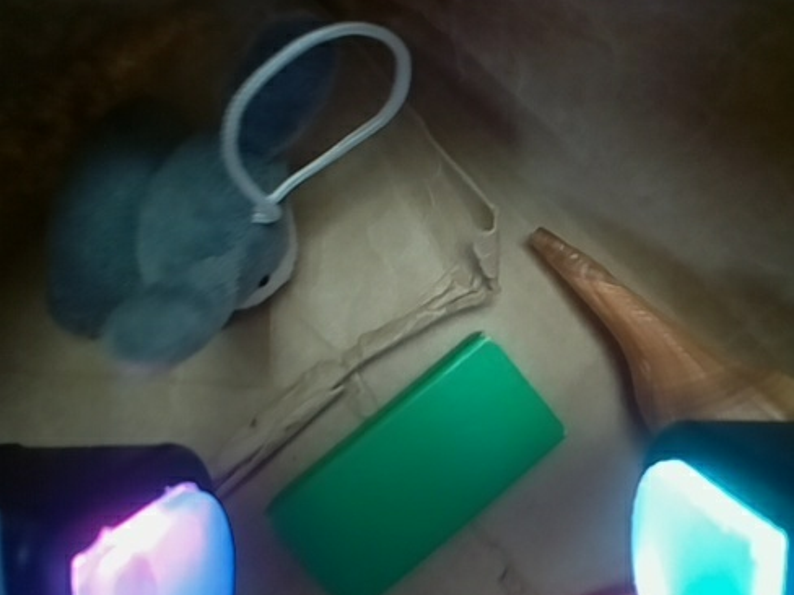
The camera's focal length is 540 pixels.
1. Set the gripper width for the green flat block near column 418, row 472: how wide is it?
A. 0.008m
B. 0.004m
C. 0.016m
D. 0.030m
D. 0.030m
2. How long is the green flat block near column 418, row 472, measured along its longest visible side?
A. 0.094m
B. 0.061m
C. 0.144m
B. 0.061m
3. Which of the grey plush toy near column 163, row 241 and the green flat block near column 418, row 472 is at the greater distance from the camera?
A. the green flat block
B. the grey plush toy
A. the green flat block
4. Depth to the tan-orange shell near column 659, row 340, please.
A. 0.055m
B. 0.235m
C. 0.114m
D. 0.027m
C. 0.114m
